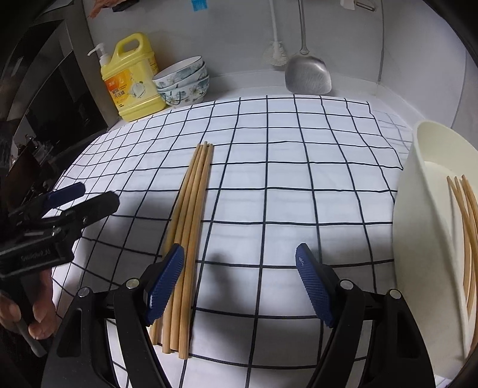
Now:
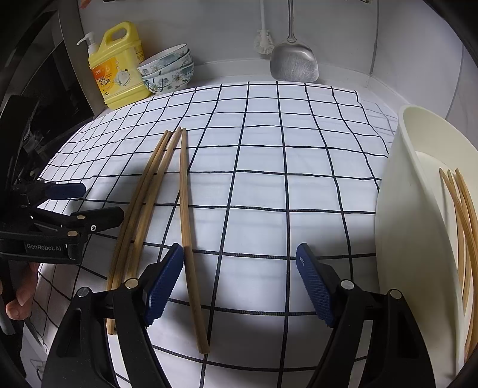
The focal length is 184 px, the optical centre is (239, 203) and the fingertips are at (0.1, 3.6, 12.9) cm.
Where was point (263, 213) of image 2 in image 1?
[295, 228]
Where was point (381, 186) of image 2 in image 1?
[396, 198]
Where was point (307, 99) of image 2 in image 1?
[324, 113]
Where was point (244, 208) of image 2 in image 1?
[277, 223]
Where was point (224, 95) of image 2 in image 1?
[244, 109]
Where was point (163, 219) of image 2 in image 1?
[202, 236]
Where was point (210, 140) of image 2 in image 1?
[237, 157]
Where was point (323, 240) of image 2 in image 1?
[348, 250]
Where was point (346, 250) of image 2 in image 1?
[369, 259]
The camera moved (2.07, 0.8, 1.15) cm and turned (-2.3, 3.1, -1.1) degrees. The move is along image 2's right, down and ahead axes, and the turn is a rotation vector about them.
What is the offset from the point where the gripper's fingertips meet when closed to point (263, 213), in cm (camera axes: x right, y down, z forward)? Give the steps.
Match in image 1: (295, 228)
Lens distortion: too large to triangulate
Depth by eye ≈ 14.0 cm
Right of the camera = (x − centre x) × depth ÷ focal length = (263 − 239) × 14.0 ÷ 184 = 1.8 cm
Down from the camera = (y − centre y) × depth ÷ focal length = (213 − 203) × 14.0 ÷ 184 = 0.8 cm
Offset = (right, down, depth) − fingertips = (1.8, 0.8, 14.0) − (0.1, 3.6, 12.9) = (1.7, -2.8, 1.1) cm
Would closing now pinch that exact spot? no
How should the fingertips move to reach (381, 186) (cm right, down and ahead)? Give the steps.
Match in image 1: (396, 198)
Lens distortion: too large to triangulate
Depth by eye ≈ 12.4 cm
Right of the camera ≈ 12.2 cm
Down from the camera ≈ -1.5 cm
Offset = (right, down, depth) − fingertips = (12.2, -1.5, 12.4) − (0.1, 3.6, 12.9) = (12.1, -5.1, -0.5) cm
Would closing now pinch that exact spot? no
